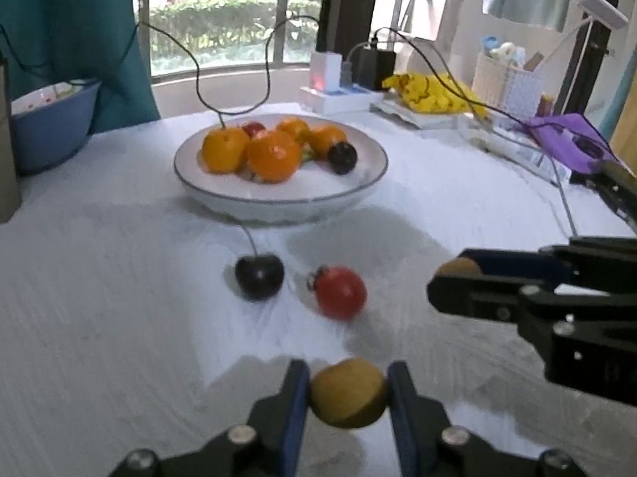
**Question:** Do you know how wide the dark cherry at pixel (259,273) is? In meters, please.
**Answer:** 0.025m

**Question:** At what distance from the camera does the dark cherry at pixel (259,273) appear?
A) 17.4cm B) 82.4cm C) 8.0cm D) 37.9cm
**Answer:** A

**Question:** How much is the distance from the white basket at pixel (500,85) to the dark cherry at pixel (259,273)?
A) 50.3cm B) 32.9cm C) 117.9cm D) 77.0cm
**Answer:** A

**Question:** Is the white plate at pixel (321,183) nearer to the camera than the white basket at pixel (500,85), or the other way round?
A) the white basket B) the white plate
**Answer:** B

